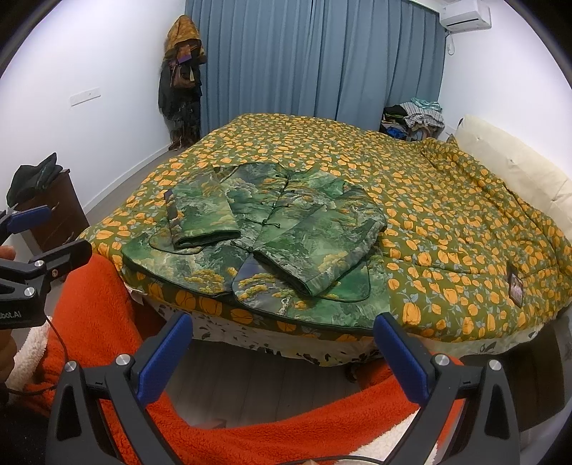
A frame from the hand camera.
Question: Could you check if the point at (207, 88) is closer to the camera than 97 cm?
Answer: no

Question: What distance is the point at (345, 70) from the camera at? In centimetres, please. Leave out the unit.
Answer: 177.5

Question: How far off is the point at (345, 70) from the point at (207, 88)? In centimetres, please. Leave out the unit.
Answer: 164.3

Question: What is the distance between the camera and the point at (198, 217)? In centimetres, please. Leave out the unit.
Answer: 46.8

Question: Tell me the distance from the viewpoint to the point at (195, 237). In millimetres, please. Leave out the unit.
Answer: 417

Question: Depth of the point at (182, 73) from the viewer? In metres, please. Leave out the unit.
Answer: 1.559

